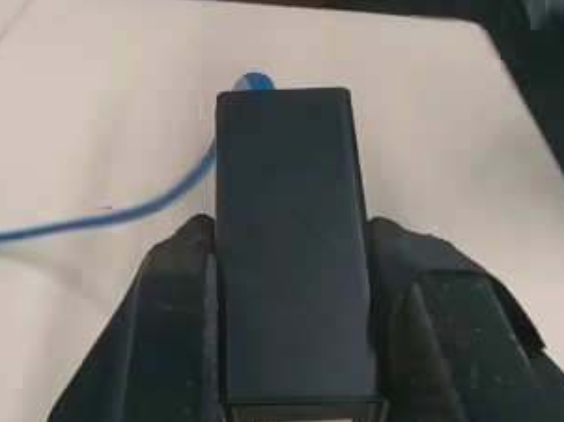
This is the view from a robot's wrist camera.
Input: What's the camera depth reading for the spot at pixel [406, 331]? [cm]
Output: roughly 7.6 centimeters
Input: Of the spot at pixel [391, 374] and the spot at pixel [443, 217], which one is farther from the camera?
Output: the spot at pixel [443, 217]
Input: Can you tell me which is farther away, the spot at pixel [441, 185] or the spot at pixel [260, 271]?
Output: the spot at pixel [441, 185]
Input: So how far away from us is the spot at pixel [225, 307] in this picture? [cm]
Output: roughly 8.4 centimeters
